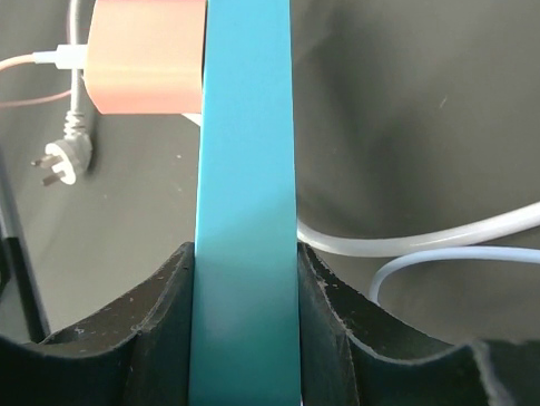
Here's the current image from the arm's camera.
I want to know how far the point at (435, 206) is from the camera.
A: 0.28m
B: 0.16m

B: 0.16m

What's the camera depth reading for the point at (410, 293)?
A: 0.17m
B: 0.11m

A: 0.17m

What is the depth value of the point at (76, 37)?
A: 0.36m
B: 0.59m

A: 0.36m

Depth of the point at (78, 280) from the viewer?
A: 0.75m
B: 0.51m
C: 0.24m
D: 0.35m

D: 0.35m

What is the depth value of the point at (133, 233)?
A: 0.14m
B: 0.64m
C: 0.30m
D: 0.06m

C: 0.30m

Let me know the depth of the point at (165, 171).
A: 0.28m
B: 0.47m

A: 0.28m

